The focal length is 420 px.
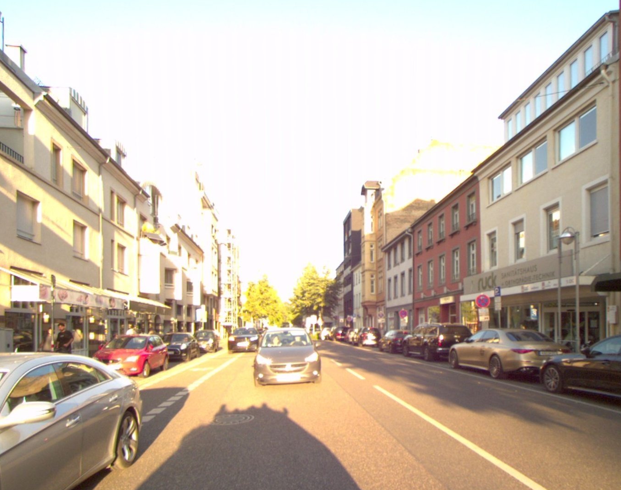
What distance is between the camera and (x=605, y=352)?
7.62 m

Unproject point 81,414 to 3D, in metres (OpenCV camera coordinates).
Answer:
(-2.13, 1.59, 3.83)

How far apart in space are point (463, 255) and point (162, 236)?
74.4 feet

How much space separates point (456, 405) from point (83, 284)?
60.9 feet

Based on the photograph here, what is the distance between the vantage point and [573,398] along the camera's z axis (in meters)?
8.59

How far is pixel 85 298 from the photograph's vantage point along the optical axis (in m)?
17.6

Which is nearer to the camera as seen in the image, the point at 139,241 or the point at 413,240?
the point at 139,241

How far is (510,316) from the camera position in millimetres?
18836

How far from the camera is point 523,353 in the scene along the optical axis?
10433 mm

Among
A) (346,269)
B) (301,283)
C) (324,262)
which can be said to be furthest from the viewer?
(346,269)

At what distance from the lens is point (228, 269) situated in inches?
2516

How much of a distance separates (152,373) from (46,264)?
6162 mm

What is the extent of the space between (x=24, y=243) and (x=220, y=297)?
47.5 m

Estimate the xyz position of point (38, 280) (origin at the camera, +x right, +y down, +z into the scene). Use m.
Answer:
(-10.02, 1.42, 16.37)

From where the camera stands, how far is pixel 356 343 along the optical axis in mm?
35042

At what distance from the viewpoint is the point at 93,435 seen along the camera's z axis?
3.79 metres

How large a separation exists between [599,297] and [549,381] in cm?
595

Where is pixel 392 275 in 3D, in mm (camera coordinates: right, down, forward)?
(8288, 3061, 41369)

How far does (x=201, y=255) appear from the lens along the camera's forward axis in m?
49.9

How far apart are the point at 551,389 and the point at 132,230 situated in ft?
83.0

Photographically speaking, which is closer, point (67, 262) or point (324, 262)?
point (67, 262)

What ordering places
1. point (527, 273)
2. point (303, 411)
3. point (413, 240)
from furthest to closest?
point (413, 240), point (527, 273), point (303, 411)
